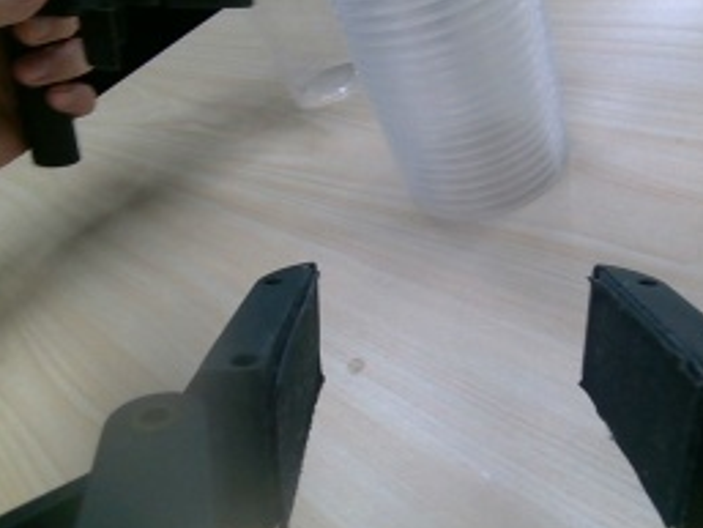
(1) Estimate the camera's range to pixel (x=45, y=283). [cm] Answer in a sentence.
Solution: Looking through the camera, pixel (x=45, y=283) is about 32.2 cm away.
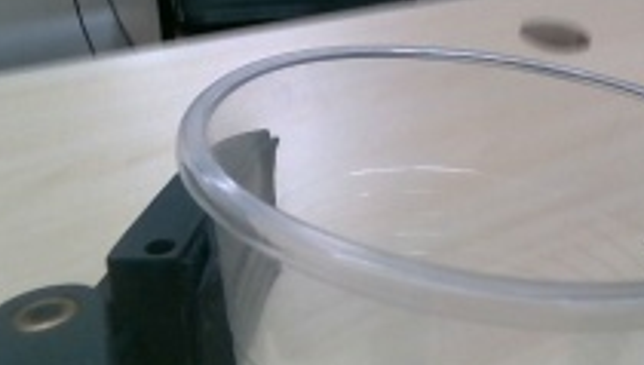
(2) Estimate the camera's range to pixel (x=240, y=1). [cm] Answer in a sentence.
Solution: Looking through the camera, pixel (x=240, y=1) is about 107.0 cm away.
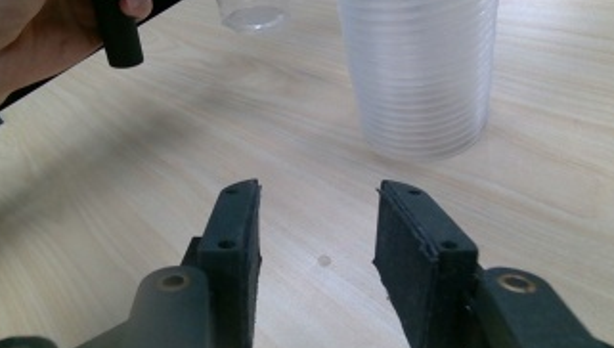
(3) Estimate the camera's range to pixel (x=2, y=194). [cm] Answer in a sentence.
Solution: Looking through the camera, pixel (x=2, y=194) is about 30.4 cm away.
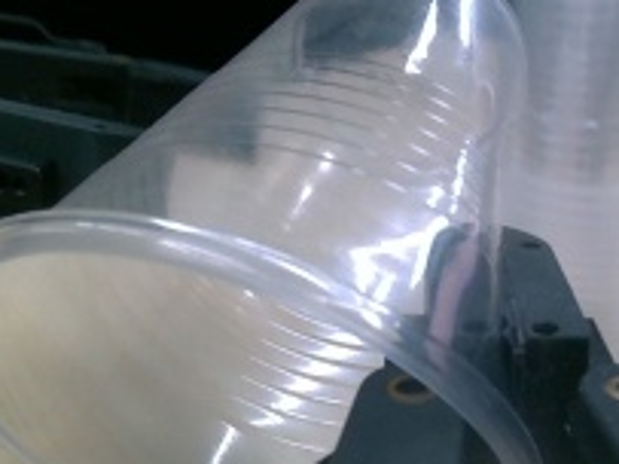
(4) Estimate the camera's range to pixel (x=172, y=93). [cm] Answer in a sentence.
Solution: Looking through the camera, pixel (x=172, y=93) is about 20.2 cm away.
